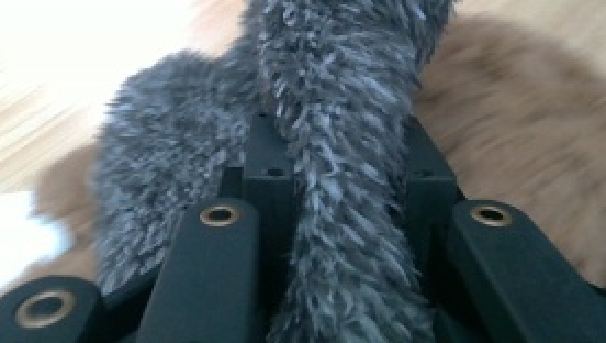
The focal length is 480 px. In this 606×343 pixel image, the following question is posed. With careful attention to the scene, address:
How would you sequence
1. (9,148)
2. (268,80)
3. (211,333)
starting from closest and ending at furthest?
(211,333) < (268,80) < (9,148)

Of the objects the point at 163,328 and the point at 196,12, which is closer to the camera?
the point at 163,328

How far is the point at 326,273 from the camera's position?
7.5 centimetres

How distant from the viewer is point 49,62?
1.002ft

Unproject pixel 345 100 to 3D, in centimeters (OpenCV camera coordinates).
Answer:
(0.8, -1.3, 8.9)

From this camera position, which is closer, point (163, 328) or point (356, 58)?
point (163, 328)

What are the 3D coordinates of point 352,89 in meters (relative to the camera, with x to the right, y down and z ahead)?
(0.009, -0.016, 0.090)

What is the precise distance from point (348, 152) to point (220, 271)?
0.106 feet

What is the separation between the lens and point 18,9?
33.6 cm

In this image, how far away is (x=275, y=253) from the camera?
0.084m

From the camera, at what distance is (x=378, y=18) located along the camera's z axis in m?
0.098

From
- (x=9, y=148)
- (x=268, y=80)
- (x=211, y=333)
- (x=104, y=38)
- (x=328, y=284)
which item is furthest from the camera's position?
(x=104, y=38)

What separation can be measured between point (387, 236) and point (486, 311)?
0.021 m

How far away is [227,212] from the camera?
7.8 centimetres

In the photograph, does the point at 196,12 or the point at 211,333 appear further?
the point at 196,12

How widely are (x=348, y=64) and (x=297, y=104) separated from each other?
13 millimetres

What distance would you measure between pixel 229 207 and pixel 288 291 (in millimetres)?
17

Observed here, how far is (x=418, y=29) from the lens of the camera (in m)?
0.101

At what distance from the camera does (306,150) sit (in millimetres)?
86

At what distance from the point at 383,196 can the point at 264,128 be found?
2.9 cm

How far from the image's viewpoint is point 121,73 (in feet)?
0.971

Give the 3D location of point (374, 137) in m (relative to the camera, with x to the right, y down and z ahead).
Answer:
(0.013, -0.006, 0.086)
